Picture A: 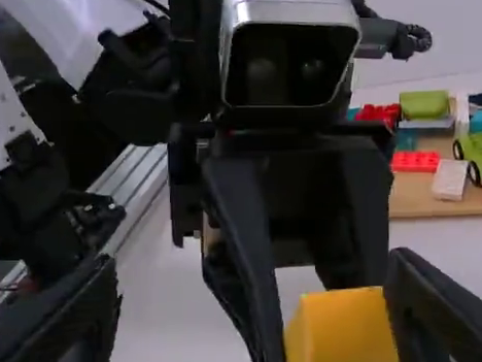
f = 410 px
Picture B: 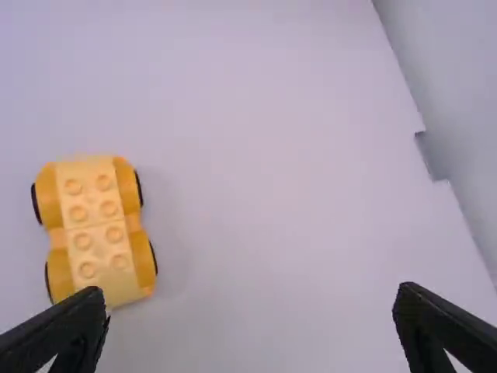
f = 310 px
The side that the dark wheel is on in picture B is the left.
